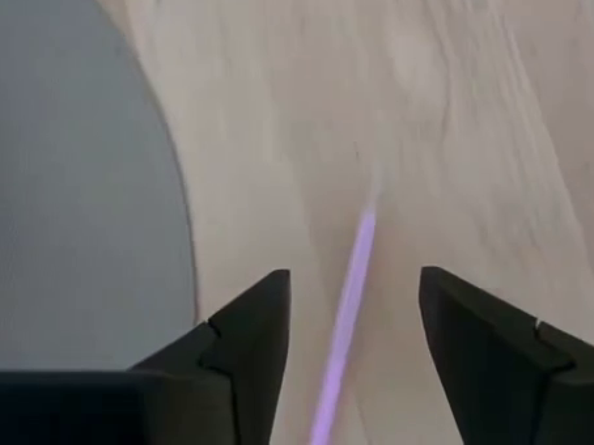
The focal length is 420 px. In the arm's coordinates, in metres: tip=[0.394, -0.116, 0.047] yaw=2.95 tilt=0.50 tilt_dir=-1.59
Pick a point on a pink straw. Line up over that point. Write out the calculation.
Pink straw: at (361, 249)
Where the gripper would land: (353, 279)
Error right in the picture ~ 0.004 m
Error up in the picture ~ 0.012 m
Picture right, in the arm's axes = (cos(yaw), sin(yaw)) = (cos(2.95), sin(2.95)) = (-0.982, 0.190)
Picture up, in the arm's axes = (-sin(yaw), cos(yaw)) = (-0.190, -0.982)
Move = error right * picture right + error up * picture up = 0.004 * (-0.982, 0.190) + 0.012 * (-0.190, -0.982) = (-0.006, -0.011) m
Goal = tip + move = (0.394, -0.116) + (-0.006, -0.011) = (0.388, -0.127) m
Length of the move = sqrt((-0.006)**2 + (-0.011)**2) = 0.013 m
Lined up already (within 0.02 m)? 0.013 < 0.02, so yes
